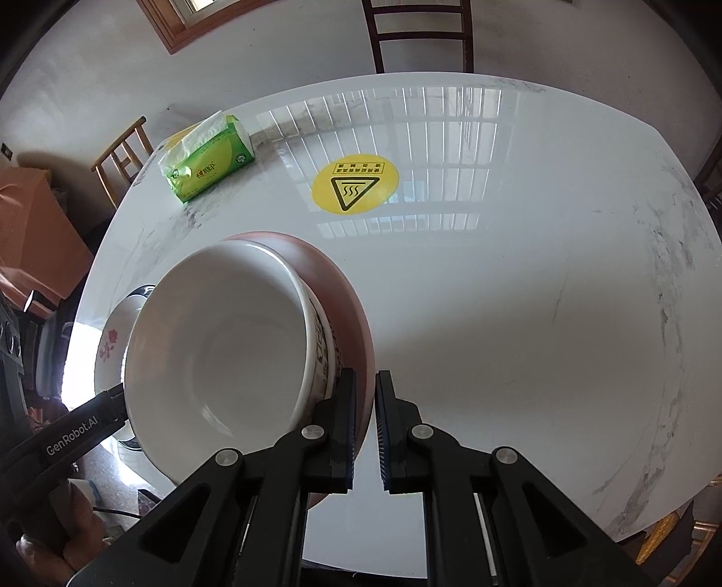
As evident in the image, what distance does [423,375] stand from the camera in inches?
7.99

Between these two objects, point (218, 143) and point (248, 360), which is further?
point (218, 143)

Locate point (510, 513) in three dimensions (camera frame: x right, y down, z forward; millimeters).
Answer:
(35, 48, 44)

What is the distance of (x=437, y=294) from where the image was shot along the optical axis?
0.223 m

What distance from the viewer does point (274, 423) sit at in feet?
0.429

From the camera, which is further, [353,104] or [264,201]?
[353,104]

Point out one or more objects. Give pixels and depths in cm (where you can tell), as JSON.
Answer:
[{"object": "rose plate", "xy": [110, 343]}, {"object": "white bowl", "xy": [216, 343], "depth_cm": 15.0}, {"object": "table", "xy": [519, 325], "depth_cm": 19.9}, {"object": "pink bowl", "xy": [342, 289], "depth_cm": 12.2}]

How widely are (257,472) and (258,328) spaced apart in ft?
0.305

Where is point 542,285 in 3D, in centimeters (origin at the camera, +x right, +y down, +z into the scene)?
(16.1, -1.9, 20.5)

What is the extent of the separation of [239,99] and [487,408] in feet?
4.321

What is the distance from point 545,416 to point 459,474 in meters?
0.169

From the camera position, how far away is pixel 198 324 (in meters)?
0.146

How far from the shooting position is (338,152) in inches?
12.31

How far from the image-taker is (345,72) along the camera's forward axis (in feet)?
2.515

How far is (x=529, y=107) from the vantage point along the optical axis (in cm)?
29.4

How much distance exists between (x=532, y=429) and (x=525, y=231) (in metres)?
0.178

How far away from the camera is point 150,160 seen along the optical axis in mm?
490

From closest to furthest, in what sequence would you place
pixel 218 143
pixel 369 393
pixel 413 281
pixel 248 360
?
1. pixel 369 393
2. pixel 248 360
3. pixel 413 281
4. pixel 218 143
